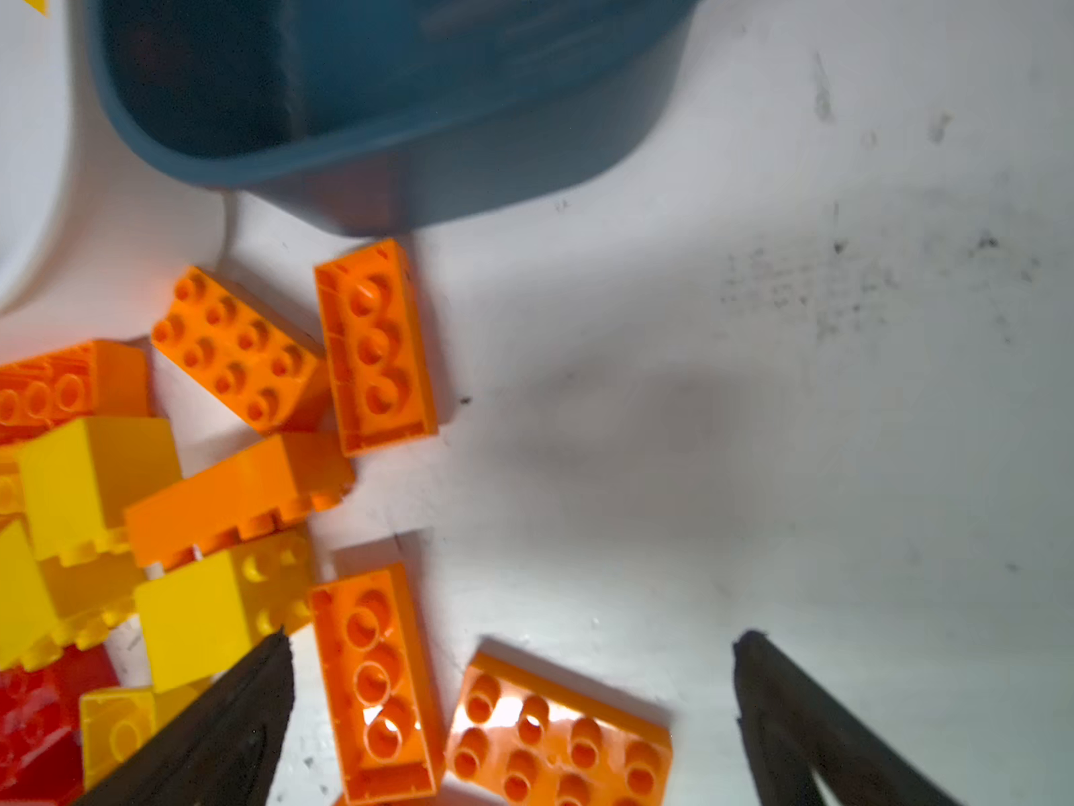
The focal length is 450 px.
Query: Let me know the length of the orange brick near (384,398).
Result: about 64 mm
